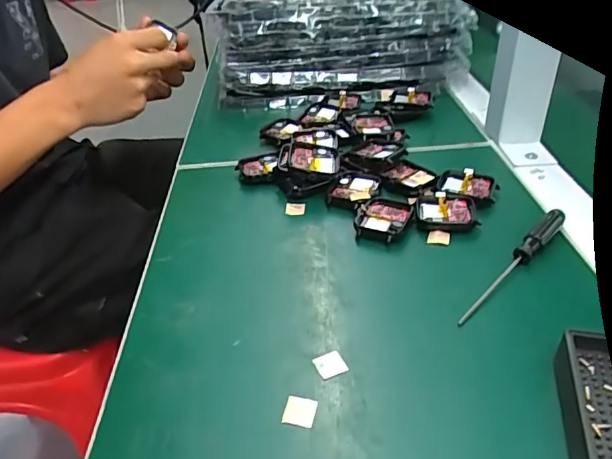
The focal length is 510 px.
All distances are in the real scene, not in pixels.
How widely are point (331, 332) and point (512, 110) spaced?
0.296m

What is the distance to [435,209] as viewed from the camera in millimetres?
388

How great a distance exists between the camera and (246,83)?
1.937 feet

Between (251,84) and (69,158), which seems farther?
(69,158)

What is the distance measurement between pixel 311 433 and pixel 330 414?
0.045 feet

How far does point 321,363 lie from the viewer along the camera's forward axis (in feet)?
0.932

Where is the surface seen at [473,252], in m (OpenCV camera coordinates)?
(0.117, 0.016, 0.358)

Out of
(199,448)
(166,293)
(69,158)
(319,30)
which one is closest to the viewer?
(199,448)

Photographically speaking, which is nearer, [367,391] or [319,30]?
[367,391]

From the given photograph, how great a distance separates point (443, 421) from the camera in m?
0.250

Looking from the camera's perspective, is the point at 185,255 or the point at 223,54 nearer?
the point at 185,255

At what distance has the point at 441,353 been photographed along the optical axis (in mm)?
285

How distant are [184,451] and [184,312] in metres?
0.097

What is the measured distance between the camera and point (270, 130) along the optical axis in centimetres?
51.3

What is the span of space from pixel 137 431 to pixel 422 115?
0.413 m

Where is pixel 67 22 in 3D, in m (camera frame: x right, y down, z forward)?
(-0.387, -0.336, 0.829)

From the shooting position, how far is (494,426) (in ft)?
0.807

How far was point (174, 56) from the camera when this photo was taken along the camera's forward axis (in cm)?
60.2

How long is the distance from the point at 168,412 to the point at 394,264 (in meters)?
0.174

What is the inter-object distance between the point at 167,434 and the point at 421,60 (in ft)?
1.599

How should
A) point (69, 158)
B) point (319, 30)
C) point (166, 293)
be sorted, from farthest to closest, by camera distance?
point (69, 158) > point (319, 30) > point (166, 293)

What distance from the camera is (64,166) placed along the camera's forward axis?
680 millimetres

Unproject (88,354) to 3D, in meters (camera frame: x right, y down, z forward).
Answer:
(-0.299, 0.172, 0.704)
